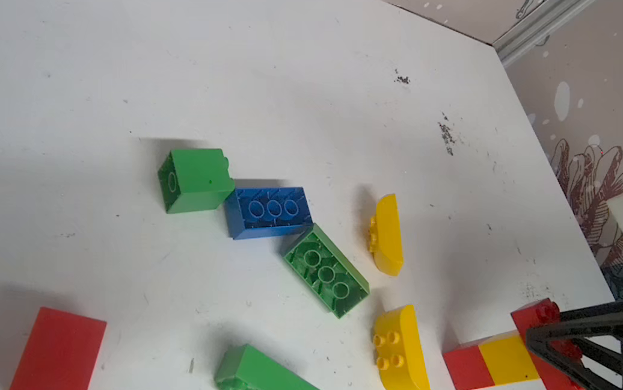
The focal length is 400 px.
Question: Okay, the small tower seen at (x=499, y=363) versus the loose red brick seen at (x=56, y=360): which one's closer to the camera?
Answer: loose red brick

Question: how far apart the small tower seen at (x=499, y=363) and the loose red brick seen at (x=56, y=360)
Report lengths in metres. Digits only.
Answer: 0.325

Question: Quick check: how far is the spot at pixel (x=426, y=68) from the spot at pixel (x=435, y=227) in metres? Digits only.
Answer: 0.254

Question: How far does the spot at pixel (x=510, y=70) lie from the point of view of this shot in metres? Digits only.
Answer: 0.856

